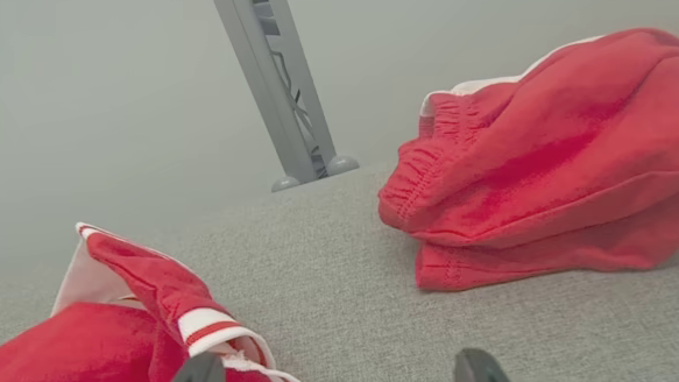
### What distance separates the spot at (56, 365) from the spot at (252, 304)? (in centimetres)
I'd say 9.2cm.

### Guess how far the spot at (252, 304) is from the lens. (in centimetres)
Roughly 28.0cm.

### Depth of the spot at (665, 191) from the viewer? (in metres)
Approximately 0.205m.

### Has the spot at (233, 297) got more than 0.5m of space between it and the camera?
nope

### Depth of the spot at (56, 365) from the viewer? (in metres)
About 0.223m from the camera.

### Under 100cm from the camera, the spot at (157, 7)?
yep

